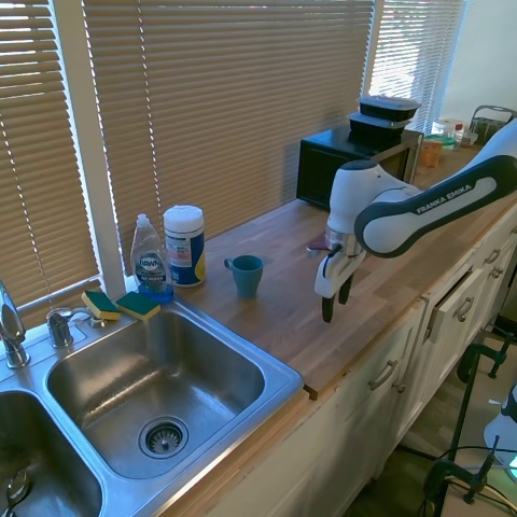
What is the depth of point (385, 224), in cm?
71.4
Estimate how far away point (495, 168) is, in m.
0.627
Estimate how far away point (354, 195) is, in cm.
80.8
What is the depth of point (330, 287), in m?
0.857
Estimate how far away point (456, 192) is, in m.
0.657
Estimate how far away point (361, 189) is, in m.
0.801
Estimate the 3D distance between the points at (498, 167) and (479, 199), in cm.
5.1
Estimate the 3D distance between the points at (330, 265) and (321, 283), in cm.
4.2
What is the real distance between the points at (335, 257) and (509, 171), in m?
0.328
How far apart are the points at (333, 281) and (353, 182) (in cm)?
19.7
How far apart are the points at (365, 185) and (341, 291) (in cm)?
29.9
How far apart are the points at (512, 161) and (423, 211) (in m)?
0.133
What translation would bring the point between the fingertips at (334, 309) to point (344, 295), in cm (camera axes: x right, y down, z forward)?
2.7, -3.1, 1.7
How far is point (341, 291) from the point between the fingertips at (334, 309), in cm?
4.9
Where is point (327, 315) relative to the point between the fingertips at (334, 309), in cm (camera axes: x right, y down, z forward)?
-2.6, 0.6, -4.5
